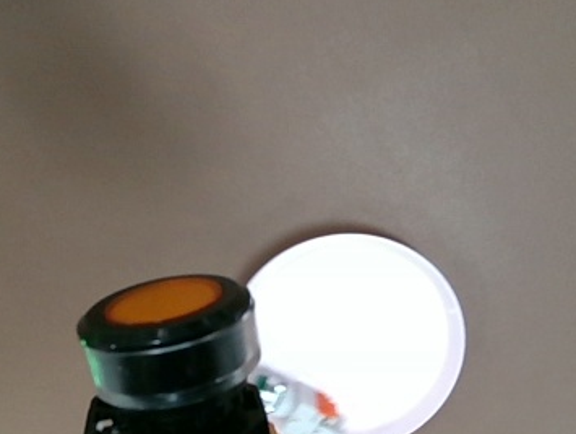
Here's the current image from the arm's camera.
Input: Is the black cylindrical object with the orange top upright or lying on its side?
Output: It is upright, with its orange top facing up.
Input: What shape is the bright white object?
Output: The bright white object is round.
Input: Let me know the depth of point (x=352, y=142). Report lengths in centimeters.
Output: ~47.8 centimetres
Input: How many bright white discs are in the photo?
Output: Just one.
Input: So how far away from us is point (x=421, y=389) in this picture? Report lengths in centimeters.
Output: ~51.1 centimetres
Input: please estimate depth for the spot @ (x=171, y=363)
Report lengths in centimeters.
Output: ~11.4 centimetres
